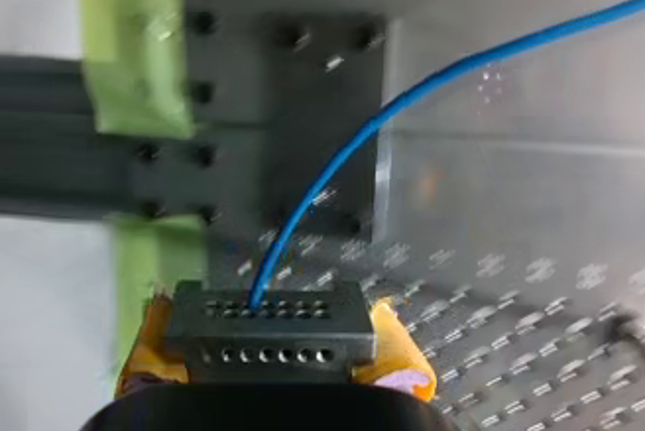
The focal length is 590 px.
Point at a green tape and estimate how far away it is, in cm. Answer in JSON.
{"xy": [134, 65], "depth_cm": 27.6}
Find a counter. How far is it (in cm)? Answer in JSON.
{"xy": [527, 286], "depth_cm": 25.8}
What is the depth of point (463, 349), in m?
0.273
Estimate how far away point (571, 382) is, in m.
0.264
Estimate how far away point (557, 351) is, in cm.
26.2
